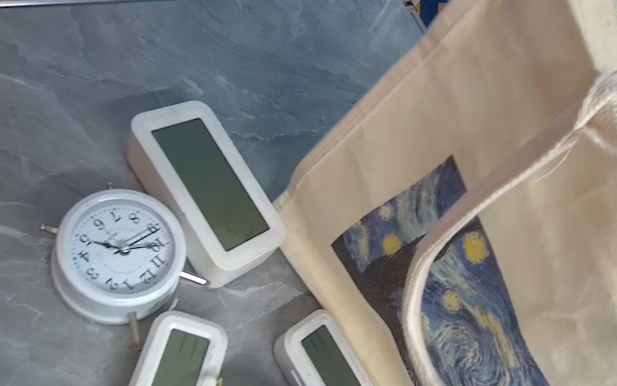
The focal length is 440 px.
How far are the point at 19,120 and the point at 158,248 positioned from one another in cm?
15.3

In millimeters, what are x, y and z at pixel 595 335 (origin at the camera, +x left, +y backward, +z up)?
(-136, -187, -63)

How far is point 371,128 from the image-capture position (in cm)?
29.1

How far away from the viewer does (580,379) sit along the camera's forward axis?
0.648 ft

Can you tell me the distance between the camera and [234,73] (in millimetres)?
493

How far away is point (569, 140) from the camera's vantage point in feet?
0.565

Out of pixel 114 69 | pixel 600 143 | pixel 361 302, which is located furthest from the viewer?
pixel 114 69

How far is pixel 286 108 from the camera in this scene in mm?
500

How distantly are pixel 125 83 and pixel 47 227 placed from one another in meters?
0.147

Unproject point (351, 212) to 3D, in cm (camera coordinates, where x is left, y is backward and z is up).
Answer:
(-3.4, -32.7, -1.5)

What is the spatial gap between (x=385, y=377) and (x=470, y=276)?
0.522ft

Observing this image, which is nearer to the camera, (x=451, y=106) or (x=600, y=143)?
(x=600, y=143)

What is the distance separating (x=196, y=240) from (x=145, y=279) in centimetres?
4.4

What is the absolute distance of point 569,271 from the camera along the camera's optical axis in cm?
19.1

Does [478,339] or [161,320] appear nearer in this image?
[478,339]

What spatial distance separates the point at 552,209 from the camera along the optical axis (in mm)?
194

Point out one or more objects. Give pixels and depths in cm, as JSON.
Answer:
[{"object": "white round clock", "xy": [119, 253], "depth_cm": 32.4}]

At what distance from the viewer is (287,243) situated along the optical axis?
39.8cm
